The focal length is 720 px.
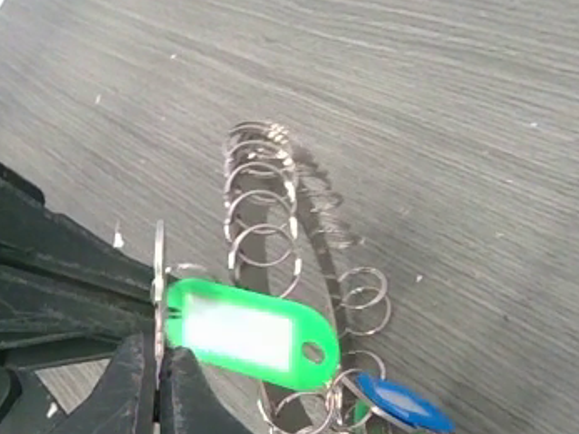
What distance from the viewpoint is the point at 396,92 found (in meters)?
0.363

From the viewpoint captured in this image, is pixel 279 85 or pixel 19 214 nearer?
pixel 19 214

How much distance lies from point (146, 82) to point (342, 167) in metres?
0.177

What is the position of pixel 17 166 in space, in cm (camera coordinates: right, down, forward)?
(-20.6, -4.0, 52.8)

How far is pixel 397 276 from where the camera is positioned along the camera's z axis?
325mm

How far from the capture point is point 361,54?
1.259ft

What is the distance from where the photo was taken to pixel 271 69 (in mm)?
417

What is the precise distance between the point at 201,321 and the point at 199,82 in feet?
0.941

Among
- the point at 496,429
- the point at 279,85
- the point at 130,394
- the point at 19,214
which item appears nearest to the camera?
the point at 130,394

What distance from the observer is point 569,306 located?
0.283 metres

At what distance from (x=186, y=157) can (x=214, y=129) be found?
2.4cm

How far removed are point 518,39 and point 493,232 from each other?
90mm

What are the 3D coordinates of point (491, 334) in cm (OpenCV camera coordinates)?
(7.7, 4.6, 29.4)

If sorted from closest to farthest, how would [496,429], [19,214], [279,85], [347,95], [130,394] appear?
[130,394] → [19,214] → [496,429] → [347,95] → [279,85]

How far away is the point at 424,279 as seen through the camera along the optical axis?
31.8cm

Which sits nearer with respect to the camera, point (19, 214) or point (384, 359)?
point (19, 214)

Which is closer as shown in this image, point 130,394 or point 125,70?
point 130,394

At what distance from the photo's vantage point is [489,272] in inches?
11.97

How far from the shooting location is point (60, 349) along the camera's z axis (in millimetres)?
206

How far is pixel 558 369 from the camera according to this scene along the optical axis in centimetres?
27.6

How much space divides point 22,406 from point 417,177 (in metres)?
0.273

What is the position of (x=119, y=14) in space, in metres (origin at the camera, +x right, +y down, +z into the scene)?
(-0.124, -0.147, 0.521)

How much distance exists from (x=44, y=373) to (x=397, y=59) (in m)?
0.272
